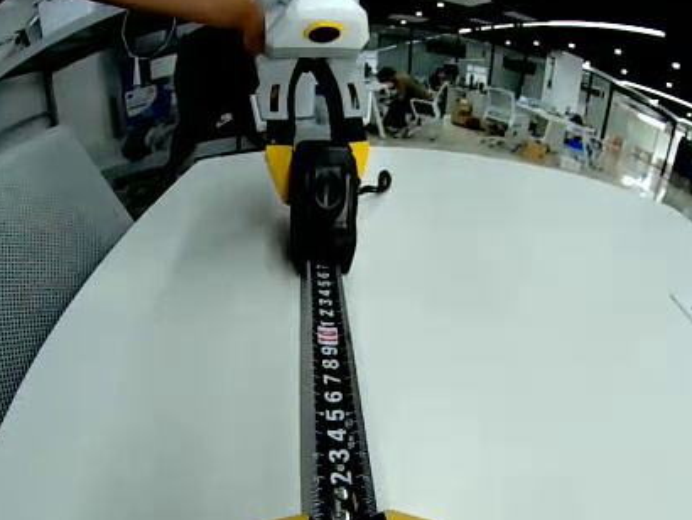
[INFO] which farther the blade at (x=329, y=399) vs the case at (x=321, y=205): The case.
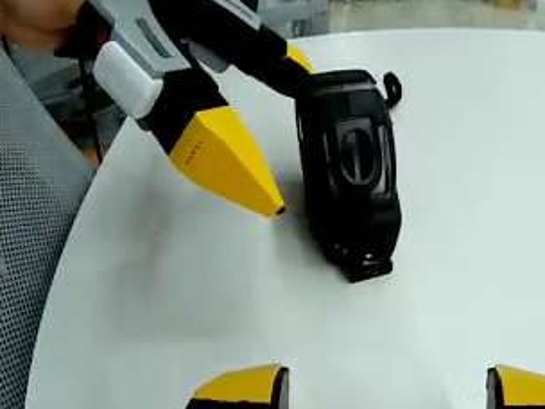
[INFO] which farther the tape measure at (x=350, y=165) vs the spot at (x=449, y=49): The spot at (x=449, y=49).
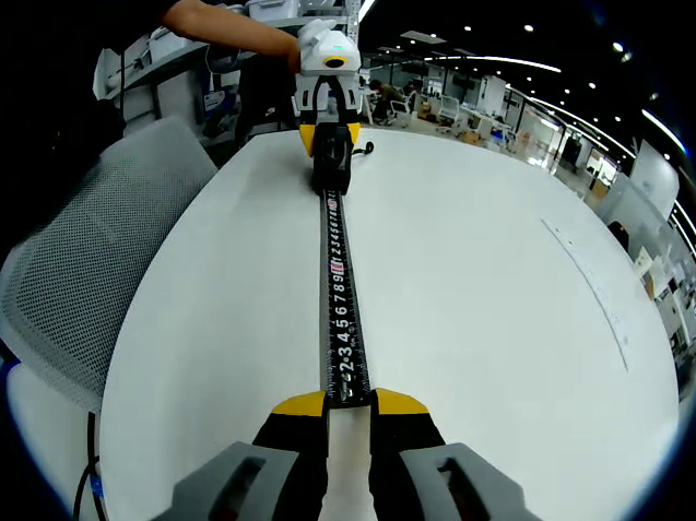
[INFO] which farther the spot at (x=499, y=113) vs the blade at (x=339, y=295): The spot at (x=499, y=113).
